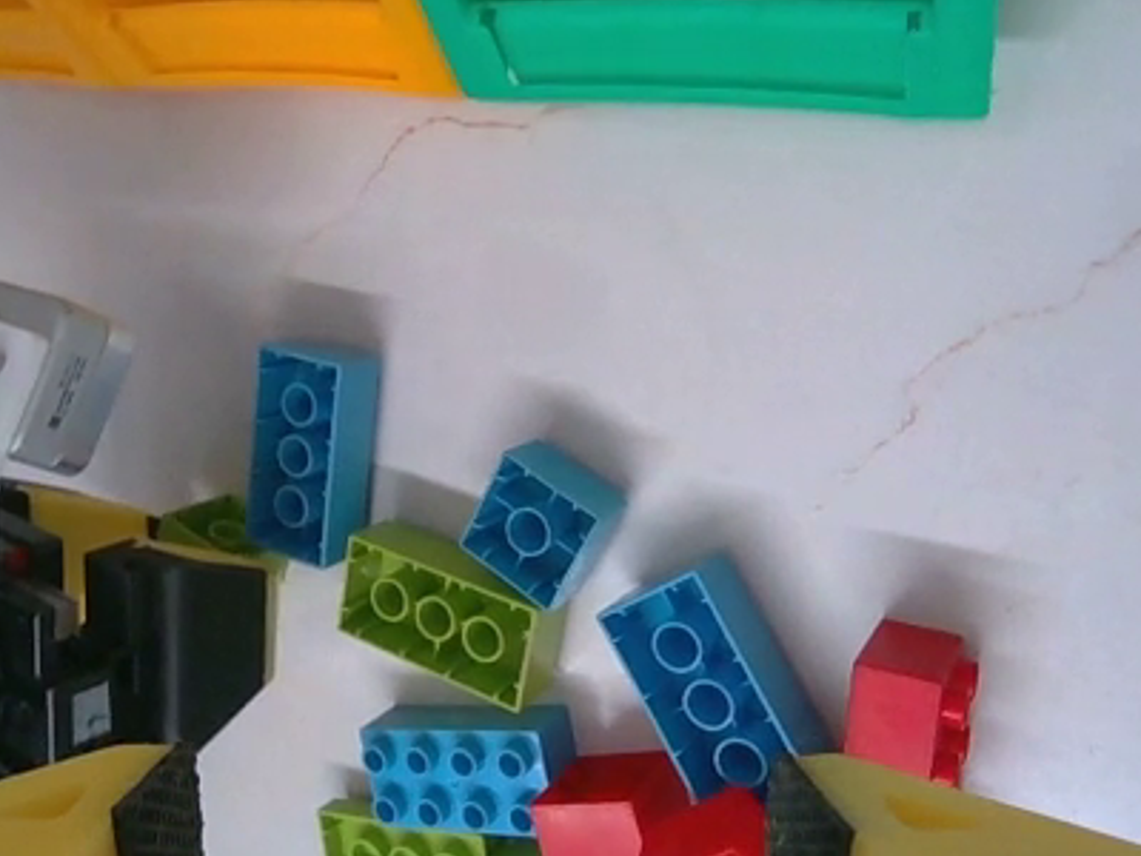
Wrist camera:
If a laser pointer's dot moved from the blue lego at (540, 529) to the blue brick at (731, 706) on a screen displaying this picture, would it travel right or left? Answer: right
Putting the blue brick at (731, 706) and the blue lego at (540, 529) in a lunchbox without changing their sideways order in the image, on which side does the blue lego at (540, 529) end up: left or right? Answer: left
